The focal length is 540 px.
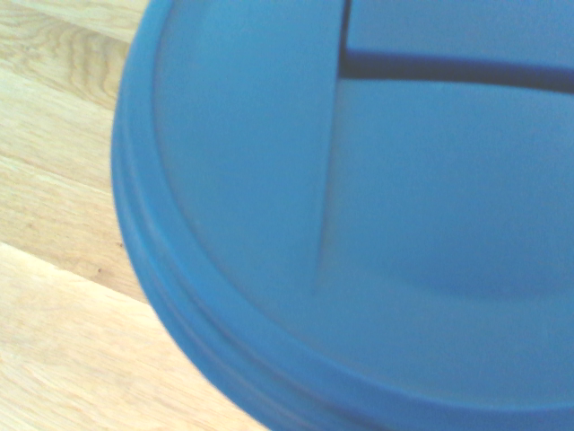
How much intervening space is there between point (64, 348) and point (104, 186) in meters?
0.094

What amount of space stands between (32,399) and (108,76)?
7.73 inches

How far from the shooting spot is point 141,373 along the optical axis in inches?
11.16

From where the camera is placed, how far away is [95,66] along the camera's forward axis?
354 mm

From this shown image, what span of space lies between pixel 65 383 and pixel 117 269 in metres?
0.063

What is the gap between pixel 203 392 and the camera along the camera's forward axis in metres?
0.280

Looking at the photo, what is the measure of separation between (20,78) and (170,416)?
0.759 ft

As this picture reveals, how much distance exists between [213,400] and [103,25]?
25.2cm

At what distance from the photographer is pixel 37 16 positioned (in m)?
0.369

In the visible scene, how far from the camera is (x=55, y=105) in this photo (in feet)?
1.128

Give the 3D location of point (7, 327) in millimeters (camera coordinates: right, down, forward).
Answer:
(-149, 62, 293)

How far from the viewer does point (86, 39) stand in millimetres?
362

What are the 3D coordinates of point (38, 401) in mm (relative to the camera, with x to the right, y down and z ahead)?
(-127, 97, 278)

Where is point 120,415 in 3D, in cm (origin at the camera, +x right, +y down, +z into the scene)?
(-8.4, 10.3, 27.6)

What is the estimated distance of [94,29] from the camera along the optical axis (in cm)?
36.6

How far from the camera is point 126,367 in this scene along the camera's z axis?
285 millimetres

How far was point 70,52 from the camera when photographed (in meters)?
0.359
